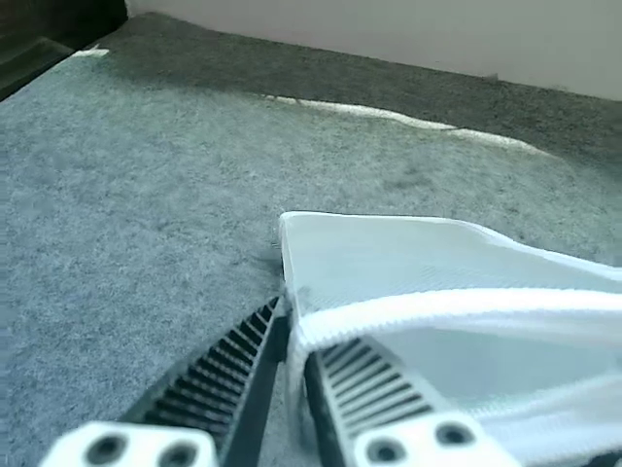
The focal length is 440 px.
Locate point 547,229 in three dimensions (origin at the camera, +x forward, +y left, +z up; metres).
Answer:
(0.309, -0.166, 0.002)

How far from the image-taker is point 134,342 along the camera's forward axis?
26.2 cm

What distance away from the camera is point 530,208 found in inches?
12.66

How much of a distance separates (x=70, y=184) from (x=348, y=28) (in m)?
0.303

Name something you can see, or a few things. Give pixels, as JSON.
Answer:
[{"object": "translucent white mesh pouch", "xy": [419, 264]}]

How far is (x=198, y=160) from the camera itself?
36.9cm

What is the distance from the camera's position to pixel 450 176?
13.60 inches

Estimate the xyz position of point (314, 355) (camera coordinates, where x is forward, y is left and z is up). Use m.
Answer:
(0.105, -0.001, -0.029)

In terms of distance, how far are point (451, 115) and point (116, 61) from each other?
358mm

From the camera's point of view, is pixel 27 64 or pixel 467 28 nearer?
pixel 467 28

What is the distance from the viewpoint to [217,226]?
0.320 m

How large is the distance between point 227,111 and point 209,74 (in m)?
0.072

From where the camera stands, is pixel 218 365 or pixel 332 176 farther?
pixel 332 176

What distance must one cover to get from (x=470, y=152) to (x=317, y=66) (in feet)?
0.615

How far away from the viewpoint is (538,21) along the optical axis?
1.265 feet

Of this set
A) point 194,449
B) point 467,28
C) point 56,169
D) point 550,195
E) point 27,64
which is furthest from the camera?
point 27,64

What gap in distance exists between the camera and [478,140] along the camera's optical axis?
373mm

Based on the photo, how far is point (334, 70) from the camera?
0.450 m
